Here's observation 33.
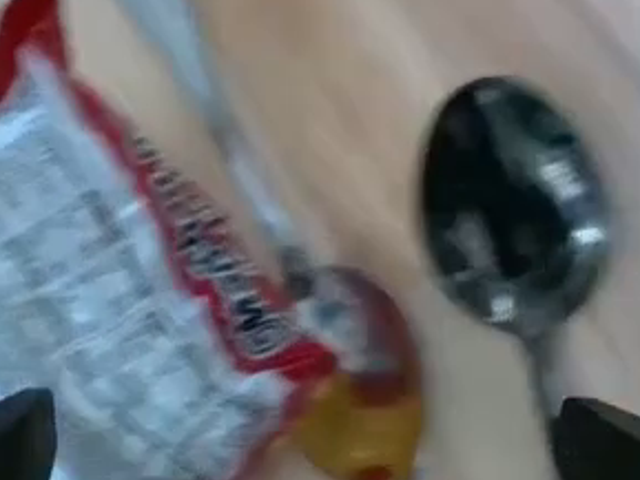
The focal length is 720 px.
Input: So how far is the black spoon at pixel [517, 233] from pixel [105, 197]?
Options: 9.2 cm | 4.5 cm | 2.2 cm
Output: 9.2 cm
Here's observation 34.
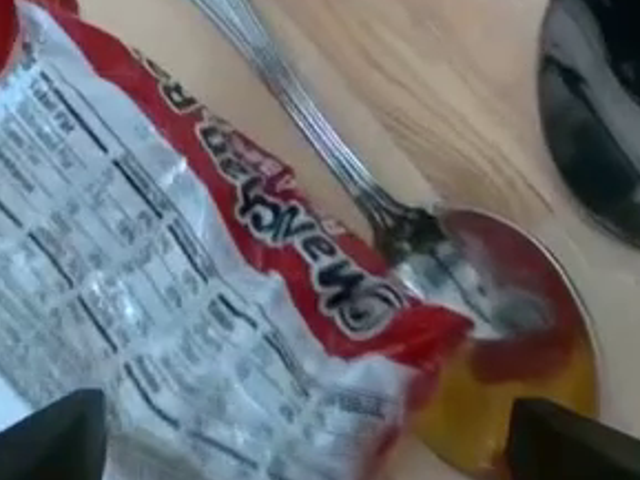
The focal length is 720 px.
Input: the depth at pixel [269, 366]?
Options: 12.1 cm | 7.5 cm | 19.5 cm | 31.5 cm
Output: 12.1 cm
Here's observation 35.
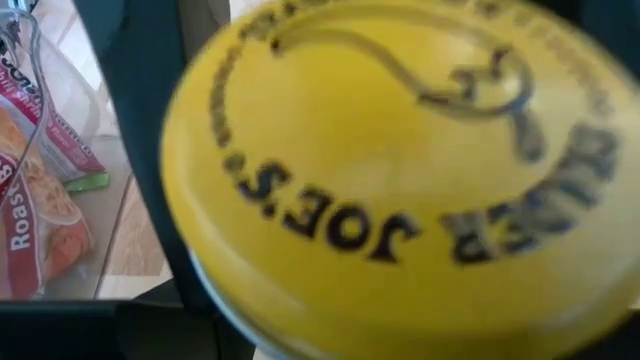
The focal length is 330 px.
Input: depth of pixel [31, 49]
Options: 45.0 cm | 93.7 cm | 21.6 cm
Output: 21.6 cm
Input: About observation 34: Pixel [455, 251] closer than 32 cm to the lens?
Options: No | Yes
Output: Yes
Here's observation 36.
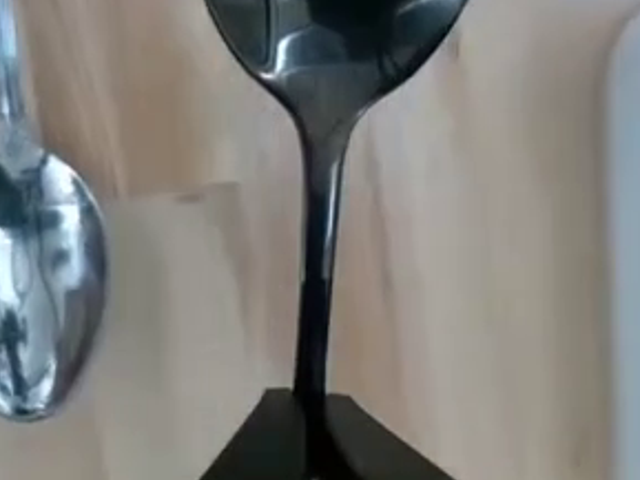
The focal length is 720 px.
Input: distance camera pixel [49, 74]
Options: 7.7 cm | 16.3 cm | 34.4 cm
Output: 16.3 cm
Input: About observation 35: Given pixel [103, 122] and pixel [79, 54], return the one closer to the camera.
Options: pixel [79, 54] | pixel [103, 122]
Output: pixel [103, 122]
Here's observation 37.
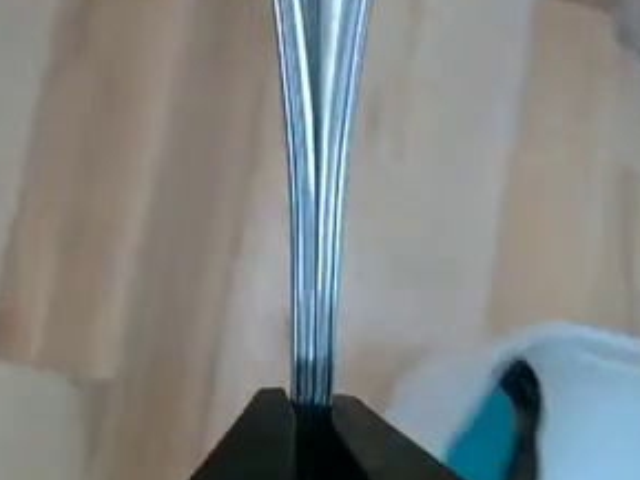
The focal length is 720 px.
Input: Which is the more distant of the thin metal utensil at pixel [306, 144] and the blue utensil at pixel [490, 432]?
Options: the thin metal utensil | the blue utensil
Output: the blue utensil
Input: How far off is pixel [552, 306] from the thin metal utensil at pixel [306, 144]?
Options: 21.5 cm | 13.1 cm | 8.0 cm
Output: 21.5 cm
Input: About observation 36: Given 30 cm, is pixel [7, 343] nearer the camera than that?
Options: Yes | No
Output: Yes
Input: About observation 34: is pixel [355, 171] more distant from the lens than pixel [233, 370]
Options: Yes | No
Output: Yes
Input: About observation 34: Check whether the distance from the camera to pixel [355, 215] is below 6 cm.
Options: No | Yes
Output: No
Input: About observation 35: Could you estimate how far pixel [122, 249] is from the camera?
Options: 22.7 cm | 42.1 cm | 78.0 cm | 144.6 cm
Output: 22.7 cm
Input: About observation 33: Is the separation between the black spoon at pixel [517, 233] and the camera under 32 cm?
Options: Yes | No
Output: Yes
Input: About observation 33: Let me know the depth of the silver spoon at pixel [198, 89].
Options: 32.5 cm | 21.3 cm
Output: 21.3 cm
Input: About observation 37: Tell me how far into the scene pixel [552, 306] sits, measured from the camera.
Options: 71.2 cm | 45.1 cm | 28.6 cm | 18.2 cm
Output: 28.6 cm
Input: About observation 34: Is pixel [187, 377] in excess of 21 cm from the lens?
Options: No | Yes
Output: No
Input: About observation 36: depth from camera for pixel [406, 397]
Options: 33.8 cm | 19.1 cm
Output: 19.1 cm
